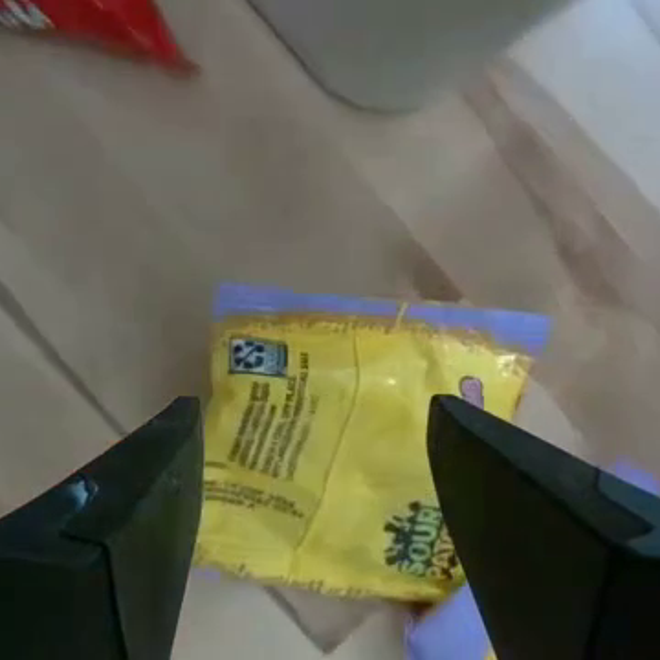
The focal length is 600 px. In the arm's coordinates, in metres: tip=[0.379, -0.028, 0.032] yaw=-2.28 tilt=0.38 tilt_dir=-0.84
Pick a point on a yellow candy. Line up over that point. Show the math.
Yellow candy: pixel (345, 457)
Spot straight below the gripper: (321, 413)
Gap right in the image ≈ 0.006 m
Gap up in the image ≈ -0.010 m
Image right, in the arm's axes = (cos(yaw), sin(yaw)) = (cos(-2.28), sin(-2.28)) = (-0.651, -0.759)
Image up, in the arm's axes = (-sin(yaw), cos(yaw)) = (0.759, -0.651)
Move = gap right × image right + gap up × image up = 0.006 × (-0.651, -0.759) + (-0.010) × (0.759, -0.651) = (-0.011, 0.002) m
Target = tip + move = (0.379, -0.028) + (-0.011, 0.002) = (0.368, -0.026) m
Distance to move = √((-0.011)² + 0.002²) = 0.011 m
Already lined up (within 0.02 m)? 0.011 < 0.02, so yes
